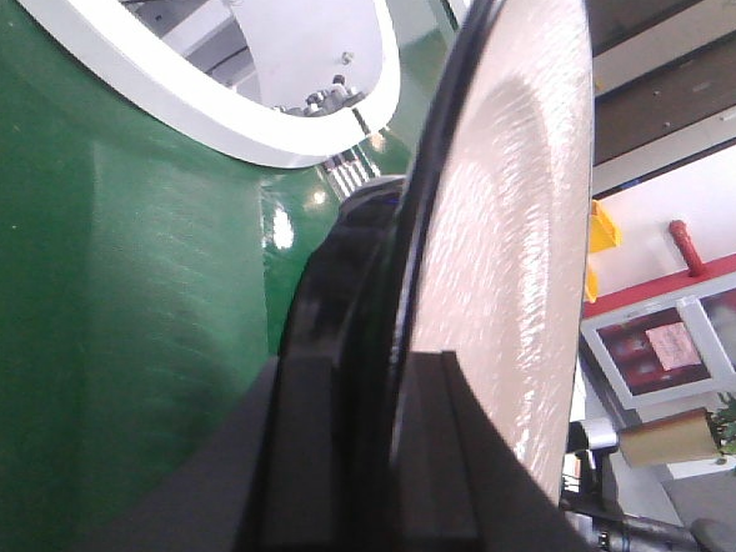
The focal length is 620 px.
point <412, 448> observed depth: 90 mm.
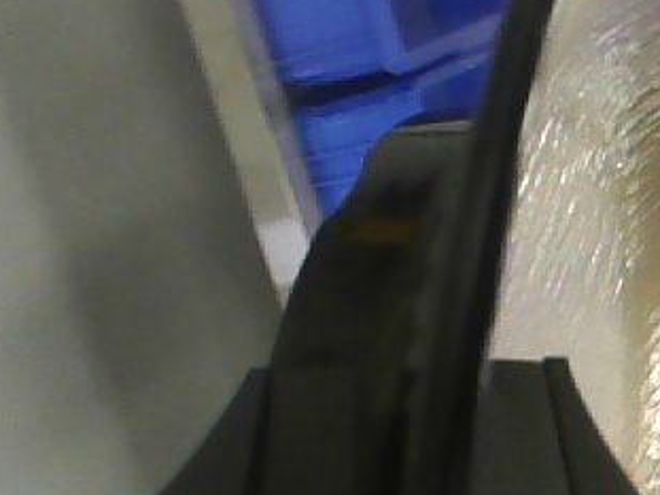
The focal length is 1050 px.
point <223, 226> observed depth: 1495 mm.
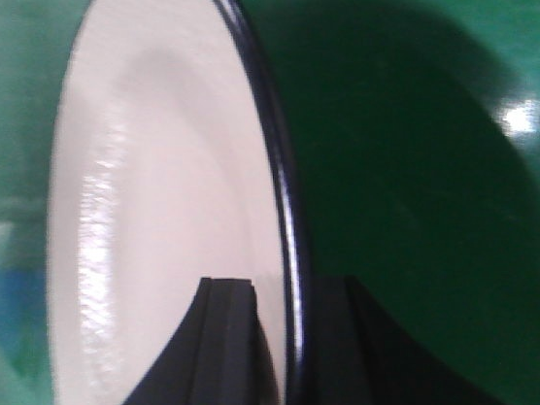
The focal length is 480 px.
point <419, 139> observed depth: 151 mm.
